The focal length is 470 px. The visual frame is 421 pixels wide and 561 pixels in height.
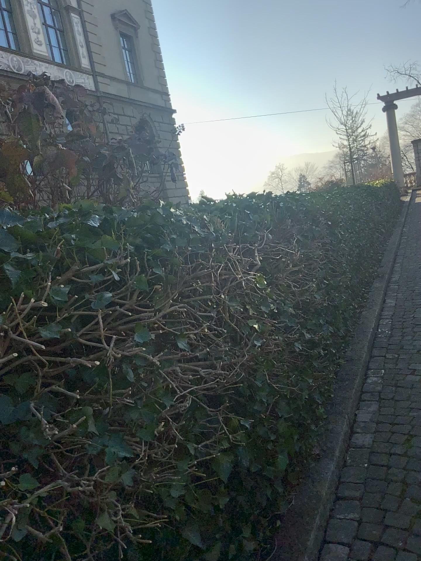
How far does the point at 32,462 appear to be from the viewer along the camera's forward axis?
1.00 m

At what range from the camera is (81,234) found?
1416 millimetres

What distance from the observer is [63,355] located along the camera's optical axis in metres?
1.28

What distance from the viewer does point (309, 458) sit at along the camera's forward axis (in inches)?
94.1

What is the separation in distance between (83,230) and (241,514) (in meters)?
1.14

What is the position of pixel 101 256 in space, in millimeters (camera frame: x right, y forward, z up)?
(-334, 1429, 55)

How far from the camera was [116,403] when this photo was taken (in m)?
1.26

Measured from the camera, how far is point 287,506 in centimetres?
210

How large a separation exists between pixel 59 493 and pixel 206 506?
57cm

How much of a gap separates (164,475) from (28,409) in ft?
1.49

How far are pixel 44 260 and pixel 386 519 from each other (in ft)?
6.14

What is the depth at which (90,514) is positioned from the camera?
3.64 ft

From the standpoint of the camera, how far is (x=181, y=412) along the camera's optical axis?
154 cm

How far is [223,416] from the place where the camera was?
1.70m

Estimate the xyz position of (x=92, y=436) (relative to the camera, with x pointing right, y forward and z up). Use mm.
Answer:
(-295, 1171, -407)

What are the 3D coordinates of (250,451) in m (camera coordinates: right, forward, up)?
(0.15, 1.73, -0.66)
